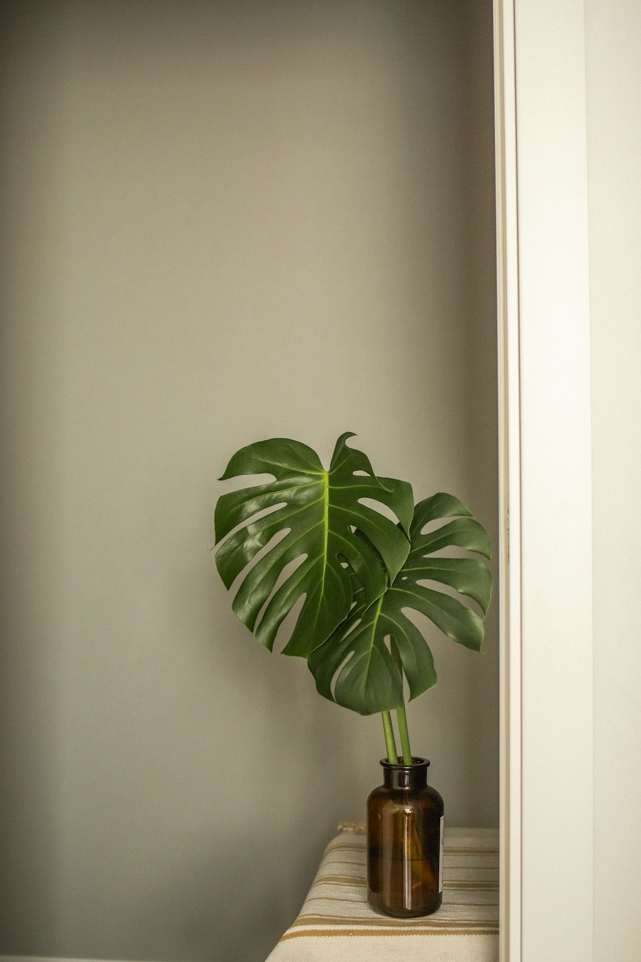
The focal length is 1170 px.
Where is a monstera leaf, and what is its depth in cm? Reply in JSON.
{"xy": [309, 537], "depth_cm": 144.9}
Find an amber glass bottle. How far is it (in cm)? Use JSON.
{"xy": [406, 843], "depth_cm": 140.1}
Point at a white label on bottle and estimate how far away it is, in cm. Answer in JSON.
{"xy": [441, 856], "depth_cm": 141.8}
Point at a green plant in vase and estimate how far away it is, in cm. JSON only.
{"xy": [356, 602], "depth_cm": 144.0}
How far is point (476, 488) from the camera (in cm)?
189.3
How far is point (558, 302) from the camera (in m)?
1.291
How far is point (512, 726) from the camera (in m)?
1.273
